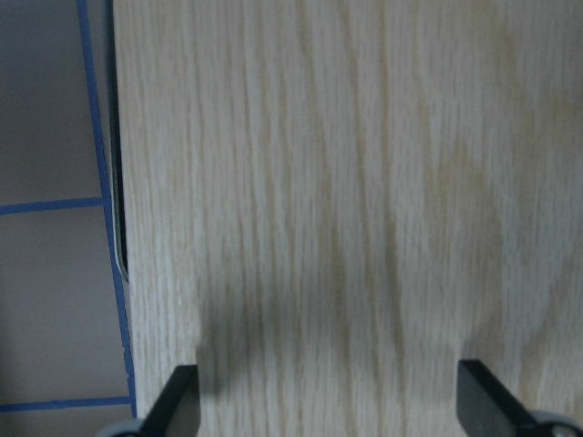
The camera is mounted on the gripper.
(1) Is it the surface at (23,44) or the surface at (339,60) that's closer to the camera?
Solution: The surface at (339,60).
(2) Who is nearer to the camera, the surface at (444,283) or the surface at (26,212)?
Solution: The surface at (444,283).
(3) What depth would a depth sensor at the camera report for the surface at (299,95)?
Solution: 15.2cm.
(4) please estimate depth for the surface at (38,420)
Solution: 49.5cm.
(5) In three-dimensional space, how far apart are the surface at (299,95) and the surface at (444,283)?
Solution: 8.7cm.
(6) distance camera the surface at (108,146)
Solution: 45.9cm.
